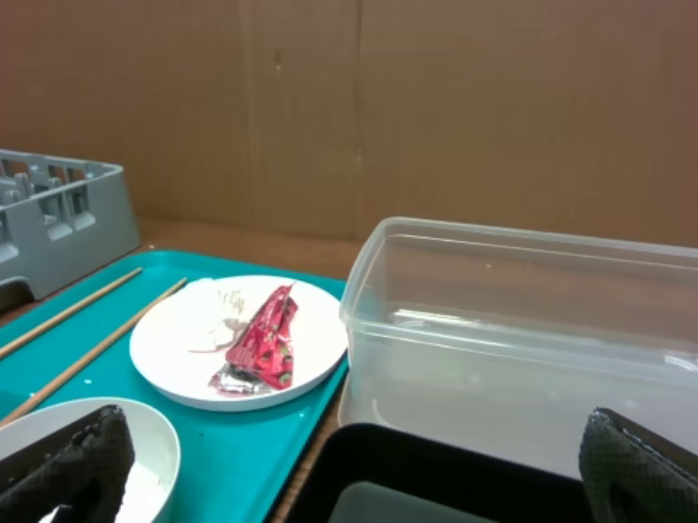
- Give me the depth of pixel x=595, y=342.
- 435 mm.
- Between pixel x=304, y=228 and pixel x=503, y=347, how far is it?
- 440 mm.
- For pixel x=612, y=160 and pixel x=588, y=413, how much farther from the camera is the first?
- 256 mm.
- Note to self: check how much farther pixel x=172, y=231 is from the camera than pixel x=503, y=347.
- 407 mm.
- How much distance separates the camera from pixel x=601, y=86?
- 500 mm.
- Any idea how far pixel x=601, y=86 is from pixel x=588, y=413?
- 382 mm.
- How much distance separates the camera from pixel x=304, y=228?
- 665 mm.
